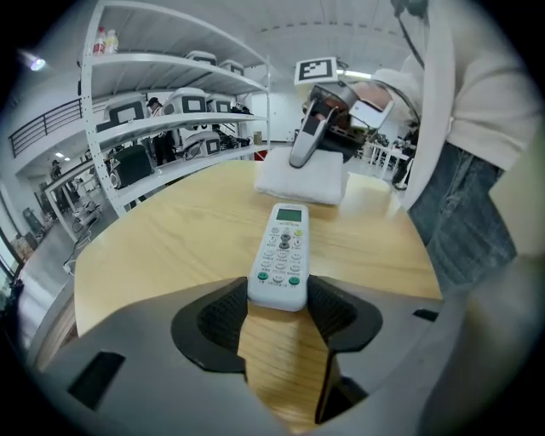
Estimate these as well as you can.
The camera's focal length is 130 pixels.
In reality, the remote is 4.4 cm wide.
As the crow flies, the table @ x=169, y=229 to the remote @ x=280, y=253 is 18.4 cm.
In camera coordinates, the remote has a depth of 10.6 cm.
